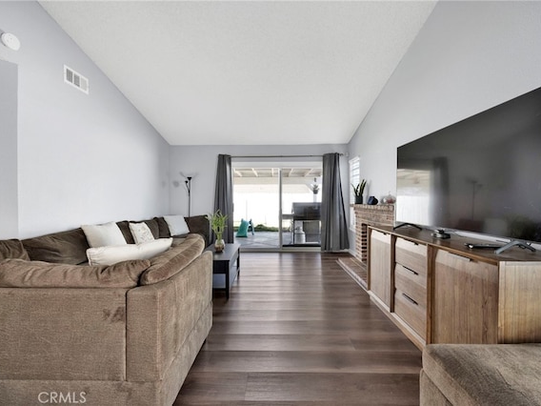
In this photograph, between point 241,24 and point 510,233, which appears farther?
point 241,24

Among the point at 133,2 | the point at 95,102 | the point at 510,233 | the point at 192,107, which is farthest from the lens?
the point at 192,107

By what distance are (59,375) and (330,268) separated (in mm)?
3623

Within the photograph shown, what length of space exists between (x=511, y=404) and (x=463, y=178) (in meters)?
1.44

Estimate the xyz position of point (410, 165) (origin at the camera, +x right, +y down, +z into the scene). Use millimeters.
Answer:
(1402, -376, 2401)

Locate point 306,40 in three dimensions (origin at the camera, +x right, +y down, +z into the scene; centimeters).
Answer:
(42, -188, 280)

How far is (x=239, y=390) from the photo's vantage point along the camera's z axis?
4.85 feet

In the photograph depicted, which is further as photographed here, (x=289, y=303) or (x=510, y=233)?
(x=289, y=303)

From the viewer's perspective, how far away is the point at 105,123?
346 cm

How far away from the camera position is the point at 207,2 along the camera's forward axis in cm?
241

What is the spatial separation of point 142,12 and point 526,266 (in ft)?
12.0

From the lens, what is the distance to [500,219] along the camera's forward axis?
1.43 meters

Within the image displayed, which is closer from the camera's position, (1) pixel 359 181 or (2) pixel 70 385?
(2) pixel 70 385

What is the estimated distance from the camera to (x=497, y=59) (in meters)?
1.65

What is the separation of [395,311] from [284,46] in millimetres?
3134

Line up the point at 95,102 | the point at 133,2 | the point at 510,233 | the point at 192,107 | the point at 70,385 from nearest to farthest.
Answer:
the point at 70,385, the point at 510,233, the point at 133,2, the point at 95,102, the point at 192,107

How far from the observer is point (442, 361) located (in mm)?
946

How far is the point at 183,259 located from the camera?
1489 mm

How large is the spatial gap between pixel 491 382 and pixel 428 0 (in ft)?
9.94

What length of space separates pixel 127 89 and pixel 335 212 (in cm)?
442

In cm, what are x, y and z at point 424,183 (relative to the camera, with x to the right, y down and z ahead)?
(140, -18, 218)

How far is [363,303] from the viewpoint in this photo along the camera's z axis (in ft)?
8.87

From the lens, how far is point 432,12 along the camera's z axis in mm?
2355
